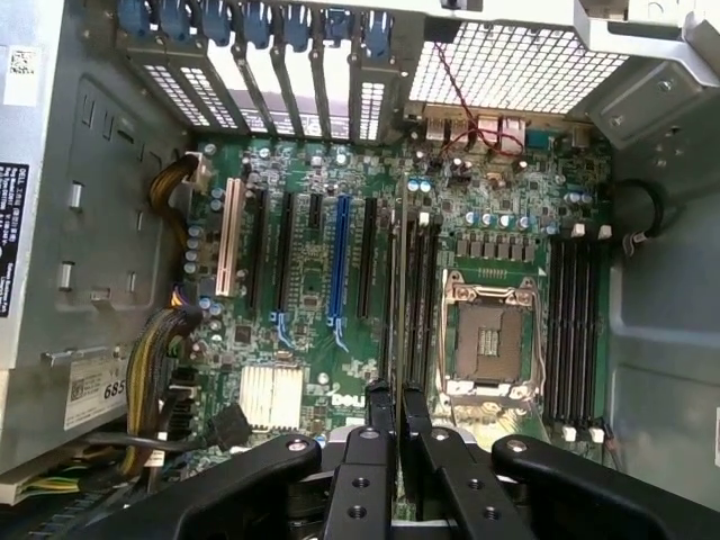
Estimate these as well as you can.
Order pixel (370, 466) and pixel (603, 125) by distance to the camera: which is closest?
a: pixel (603, 125) b: pixel (370, 466)
b
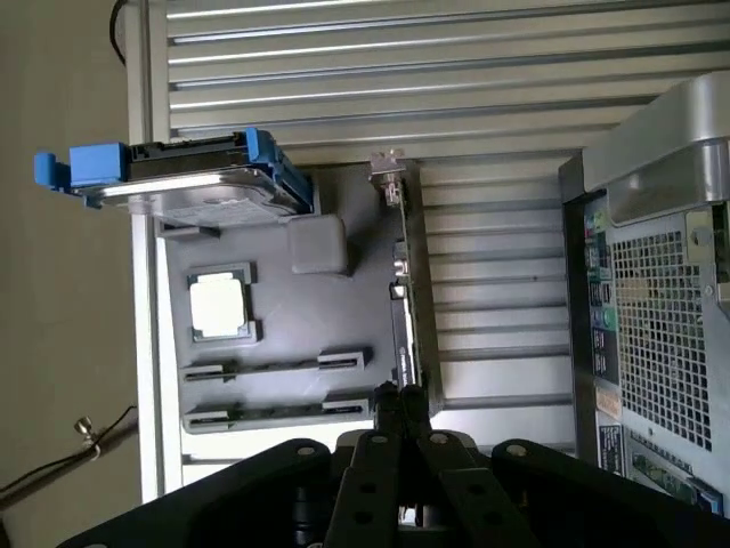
Order pixel (105, 363) and pixel (541, 323) by distance to the camera: which is closest?
a: pixel (105, 363) b: pixel (541, 323)
b
